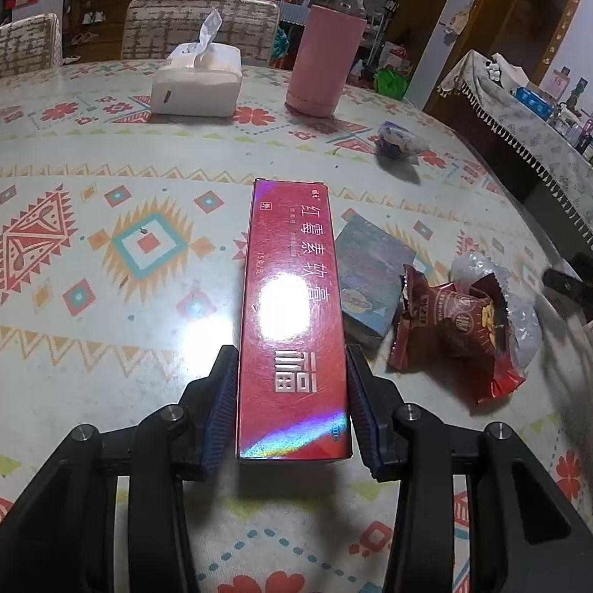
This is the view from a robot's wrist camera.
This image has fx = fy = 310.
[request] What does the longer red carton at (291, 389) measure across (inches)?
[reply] 1.5 inches
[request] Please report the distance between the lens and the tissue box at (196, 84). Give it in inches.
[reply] The camera is 10.4 inches from the tissue box at (196, 84).
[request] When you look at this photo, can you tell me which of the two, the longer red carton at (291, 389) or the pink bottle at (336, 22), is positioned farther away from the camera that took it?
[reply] Probably the pink bottle.
